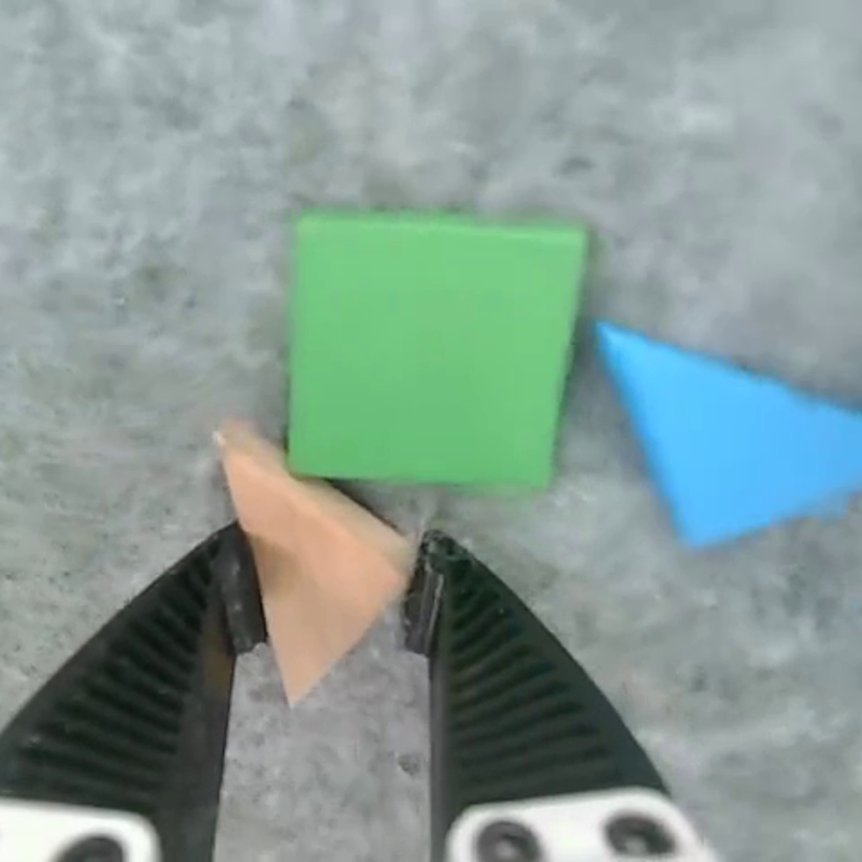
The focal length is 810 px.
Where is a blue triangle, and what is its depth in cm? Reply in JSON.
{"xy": [737, 449], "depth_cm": 10.8}
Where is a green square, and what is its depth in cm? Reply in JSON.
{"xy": [435, 352], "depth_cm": 10.7}
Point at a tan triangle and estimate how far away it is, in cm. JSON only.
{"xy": [307, 611], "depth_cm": 12.1}
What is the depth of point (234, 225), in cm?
10.8
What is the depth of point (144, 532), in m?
0.13
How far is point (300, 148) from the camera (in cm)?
10.3
